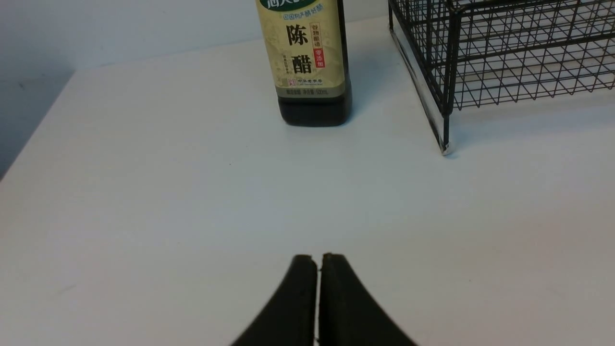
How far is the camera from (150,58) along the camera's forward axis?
532mm

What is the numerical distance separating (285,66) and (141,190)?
155 millimetres

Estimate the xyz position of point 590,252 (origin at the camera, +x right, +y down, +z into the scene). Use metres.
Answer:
(0.164, 0.043, 0.254)

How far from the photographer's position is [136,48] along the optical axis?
0.522m

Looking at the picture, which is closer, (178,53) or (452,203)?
(452,203)

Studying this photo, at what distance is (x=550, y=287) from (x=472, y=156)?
0.114 meters

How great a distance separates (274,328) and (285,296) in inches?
0.50

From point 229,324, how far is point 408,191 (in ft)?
0.494

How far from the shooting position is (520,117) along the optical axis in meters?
0.349

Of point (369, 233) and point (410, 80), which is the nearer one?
point (369, 233)

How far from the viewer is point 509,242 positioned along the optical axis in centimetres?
26.7

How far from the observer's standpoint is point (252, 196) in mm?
331

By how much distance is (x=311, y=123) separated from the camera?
379mm

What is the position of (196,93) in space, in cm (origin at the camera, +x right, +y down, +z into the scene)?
(-11.8, -8.8, 45.5)

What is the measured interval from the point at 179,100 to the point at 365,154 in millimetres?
217

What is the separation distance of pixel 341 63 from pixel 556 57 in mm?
212

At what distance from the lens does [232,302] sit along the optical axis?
26.7cm

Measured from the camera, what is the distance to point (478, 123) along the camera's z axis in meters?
0.351

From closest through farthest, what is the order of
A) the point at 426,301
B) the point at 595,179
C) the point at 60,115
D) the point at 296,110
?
the point at 426,301 → the point at 595,179 → the point at 296,110 → the point at 60,115

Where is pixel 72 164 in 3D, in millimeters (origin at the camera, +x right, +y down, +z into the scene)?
(-216, -13, 397)

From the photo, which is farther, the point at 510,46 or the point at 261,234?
the point at 510,46

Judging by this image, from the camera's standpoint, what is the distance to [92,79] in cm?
51.5

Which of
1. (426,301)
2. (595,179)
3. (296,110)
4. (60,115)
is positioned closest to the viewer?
(426,301)
